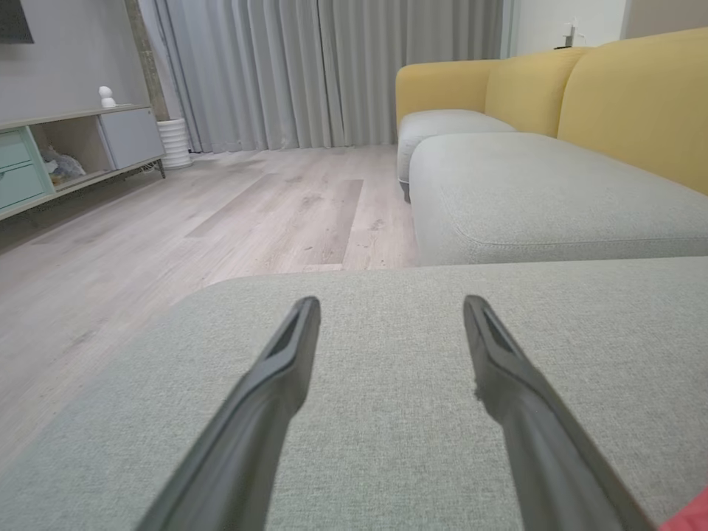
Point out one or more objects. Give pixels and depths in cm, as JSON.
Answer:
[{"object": "low TV cabinet", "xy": [9, 169], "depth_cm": 165.7}, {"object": "yellow backrest", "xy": [694, 133], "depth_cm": 73.0}]

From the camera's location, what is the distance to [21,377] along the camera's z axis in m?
0.893

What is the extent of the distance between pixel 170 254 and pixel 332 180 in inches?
46.97

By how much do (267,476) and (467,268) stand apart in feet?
1.217

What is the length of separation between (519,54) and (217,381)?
10.640 ft

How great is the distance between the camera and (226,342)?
32.4 cm

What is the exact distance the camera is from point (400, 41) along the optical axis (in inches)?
127.13

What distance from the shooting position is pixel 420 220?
1002 millimetres

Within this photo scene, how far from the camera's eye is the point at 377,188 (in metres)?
2.162

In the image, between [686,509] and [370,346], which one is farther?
[370,346]

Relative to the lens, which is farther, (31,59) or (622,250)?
(31,59)

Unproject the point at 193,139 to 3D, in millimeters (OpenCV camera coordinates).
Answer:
(-1552, -1225, 3716)

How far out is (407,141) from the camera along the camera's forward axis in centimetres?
174.7

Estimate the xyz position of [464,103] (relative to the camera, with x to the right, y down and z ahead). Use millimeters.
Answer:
(813, -1192, 2619)

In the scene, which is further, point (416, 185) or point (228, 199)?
point (228, 199)

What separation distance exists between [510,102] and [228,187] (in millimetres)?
1788

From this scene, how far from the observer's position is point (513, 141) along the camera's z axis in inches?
46.48

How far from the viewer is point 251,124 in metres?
3.624
